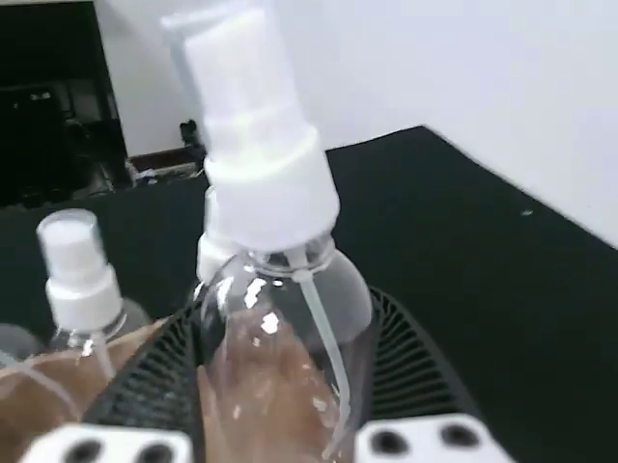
When you look at this picture and think about how far things are from the camera, which would you say is nearer, the point at x=99, y=214 or the point at x=502, y=347?
=> point at x=502, y=347
Quick one: depth of the point at x=101, y=335 (centimeters)? Leave out the unit.
=> 17
Give me the range from the camera to the point at x=427, y=345. Answer in centimeters. Leave out the unit.
=> 10
From where the camera stands, is the point at x=45, y=192 or the point at x=435, y=282 closer?
=> point at x=435, y=282
The point at x=558, y=238 closer than 20 centimetres to the lens? Write 1 for yes and 0 for no.
=> 0
